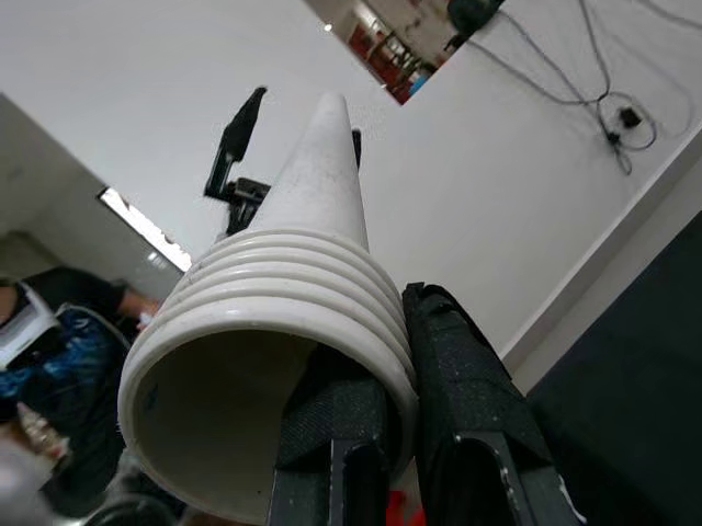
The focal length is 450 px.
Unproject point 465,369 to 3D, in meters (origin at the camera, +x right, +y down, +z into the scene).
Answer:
(0.017, 0.017, 0.065)

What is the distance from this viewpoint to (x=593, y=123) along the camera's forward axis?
4.244 feet

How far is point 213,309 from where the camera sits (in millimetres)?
63

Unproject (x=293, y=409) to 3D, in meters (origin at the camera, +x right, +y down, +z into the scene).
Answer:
(-0.008, 0.021, 0.062)

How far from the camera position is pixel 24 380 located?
1.015m

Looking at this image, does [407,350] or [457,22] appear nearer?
[407,350]

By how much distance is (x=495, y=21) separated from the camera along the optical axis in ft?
4.021

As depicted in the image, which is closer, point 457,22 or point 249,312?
point 249,312

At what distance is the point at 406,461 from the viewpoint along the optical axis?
68mm

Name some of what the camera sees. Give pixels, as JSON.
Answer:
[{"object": "person", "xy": [49, 330]}]

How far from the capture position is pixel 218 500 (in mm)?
78

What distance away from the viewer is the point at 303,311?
0.063 meters

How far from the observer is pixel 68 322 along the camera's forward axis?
1.056 metres

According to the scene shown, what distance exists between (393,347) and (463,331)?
1.3 centimetres

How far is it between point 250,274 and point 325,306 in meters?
0.013

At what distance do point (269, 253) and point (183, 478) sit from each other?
4.3 centimetres

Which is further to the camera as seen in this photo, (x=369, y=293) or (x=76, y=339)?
(x=76, y=339)

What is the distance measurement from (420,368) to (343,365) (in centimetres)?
1.3
